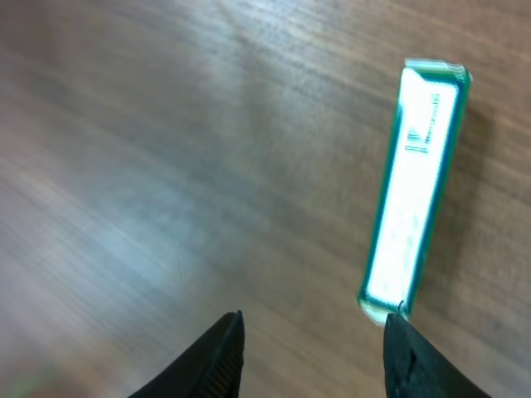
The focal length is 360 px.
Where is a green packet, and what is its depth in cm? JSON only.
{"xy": [435, 81], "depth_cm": 12.8}
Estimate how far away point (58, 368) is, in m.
0.248
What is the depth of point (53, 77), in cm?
22.3
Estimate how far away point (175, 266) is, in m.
0.211
